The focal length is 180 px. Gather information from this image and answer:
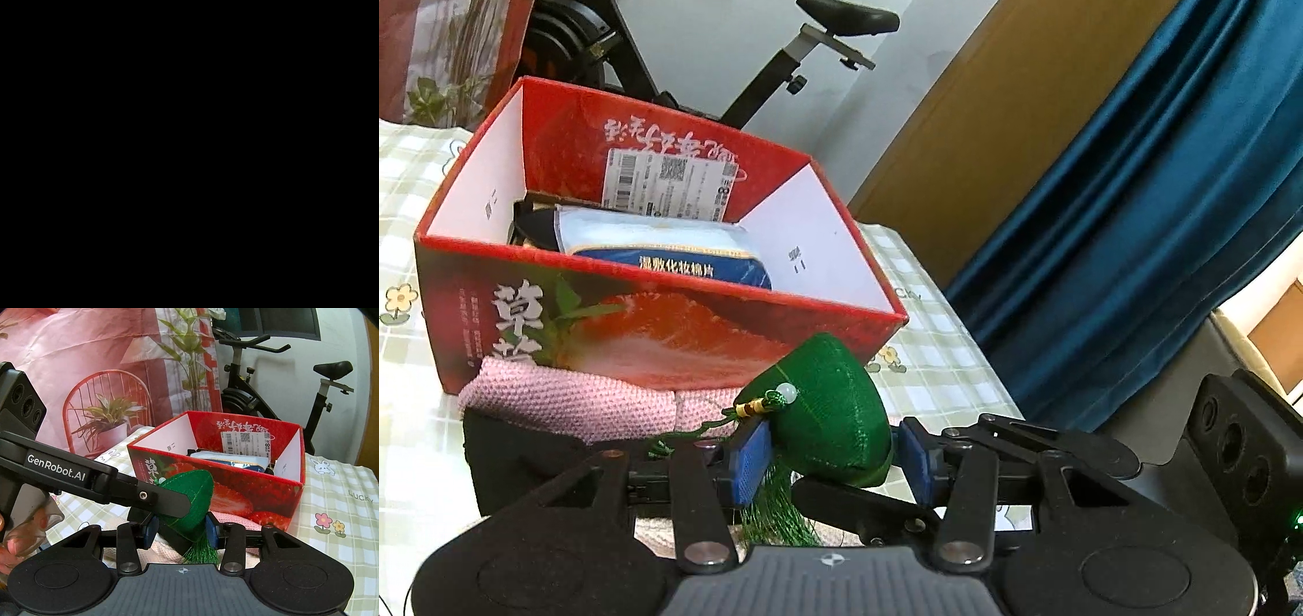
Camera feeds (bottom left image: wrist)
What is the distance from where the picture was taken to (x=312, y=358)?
0.736 m

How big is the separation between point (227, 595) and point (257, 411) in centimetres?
120.8

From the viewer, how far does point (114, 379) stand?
61.8 cm

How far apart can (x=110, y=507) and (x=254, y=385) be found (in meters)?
1.332

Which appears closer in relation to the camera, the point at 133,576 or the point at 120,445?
the point at 133,576

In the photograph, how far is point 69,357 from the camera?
0.450 meters

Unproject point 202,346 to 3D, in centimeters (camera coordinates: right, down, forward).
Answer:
(11.4, -72.5, 81.5)

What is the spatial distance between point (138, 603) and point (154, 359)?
873 mm

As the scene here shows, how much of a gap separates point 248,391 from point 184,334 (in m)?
0.542

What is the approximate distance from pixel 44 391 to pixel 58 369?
0.094m

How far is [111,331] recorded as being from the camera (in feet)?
1.652

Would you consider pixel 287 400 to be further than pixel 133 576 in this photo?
Yes

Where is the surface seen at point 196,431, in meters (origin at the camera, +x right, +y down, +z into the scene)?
(0.040, -0.122, 0.489)

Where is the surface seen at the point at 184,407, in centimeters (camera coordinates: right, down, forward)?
(1.3, -36.2, 92.1)

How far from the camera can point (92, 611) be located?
0.033 metres

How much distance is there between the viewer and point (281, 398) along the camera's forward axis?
1.069 metres

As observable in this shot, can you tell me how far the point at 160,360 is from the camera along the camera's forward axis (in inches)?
28.10

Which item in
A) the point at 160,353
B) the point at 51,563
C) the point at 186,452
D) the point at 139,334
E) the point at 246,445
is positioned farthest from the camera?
the point at 160,353

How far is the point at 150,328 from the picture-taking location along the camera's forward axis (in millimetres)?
601

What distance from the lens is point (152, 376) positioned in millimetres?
726

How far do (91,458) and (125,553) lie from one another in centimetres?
72.7

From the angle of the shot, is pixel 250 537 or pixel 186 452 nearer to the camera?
pixel 250 537

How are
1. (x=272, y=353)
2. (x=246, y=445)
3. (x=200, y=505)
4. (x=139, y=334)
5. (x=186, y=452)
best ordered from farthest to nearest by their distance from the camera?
1. (x=272, y=353)
2. (x=139, y=334)
3. (x=186, y=452)
4. (x=246, y=445)
5. (x=200, y=505)
